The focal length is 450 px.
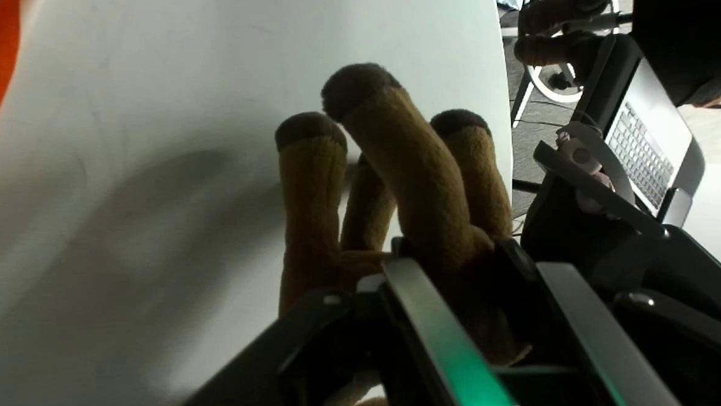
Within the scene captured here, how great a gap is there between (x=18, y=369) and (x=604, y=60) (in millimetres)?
927

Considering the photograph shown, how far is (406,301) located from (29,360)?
190mm

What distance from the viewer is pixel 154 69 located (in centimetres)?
20.7

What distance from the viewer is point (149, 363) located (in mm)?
230

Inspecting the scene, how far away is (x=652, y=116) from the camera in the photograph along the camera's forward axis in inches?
35.76

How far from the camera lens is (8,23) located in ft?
0.542

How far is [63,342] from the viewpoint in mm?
209

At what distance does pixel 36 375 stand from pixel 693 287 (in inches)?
28.94

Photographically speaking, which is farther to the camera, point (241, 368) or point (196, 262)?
point (196, 262)

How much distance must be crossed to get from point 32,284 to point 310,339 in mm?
164

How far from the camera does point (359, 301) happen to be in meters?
0.124

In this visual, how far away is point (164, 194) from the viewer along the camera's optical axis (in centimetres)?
21.9

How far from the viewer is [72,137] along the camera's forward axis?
197 millimetres

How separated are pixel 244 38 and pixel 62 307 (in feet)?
0.491

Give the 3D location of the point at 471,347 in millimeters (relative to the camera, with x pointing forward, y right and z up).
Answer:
(91, 23, -29)

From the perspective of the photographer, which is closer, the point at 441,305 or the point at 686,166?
the point at 441,305

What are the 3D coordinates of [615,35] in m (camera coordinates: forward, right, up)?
(0.831, 0.476, 0.313)

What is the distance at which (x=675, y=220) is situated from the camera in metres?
1.028

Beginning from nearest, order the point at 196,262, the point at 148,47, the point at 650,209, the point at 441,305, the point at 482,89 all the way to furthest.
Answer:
the point at 441,305 → the point at 148,47 → the point at 196,262 → the point at 482,89 → the point at 650,209

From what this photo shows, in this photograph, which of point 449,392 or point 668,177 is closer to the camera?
point 449,392

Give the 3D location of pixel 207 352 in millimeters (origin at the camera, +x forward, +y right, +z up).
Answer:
(244, -82, -80)

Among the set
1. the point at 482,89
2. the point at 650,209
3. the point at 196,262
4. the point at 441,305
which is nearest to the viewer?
the point at 441,305

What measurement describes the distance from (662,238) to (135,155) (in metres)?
0.683
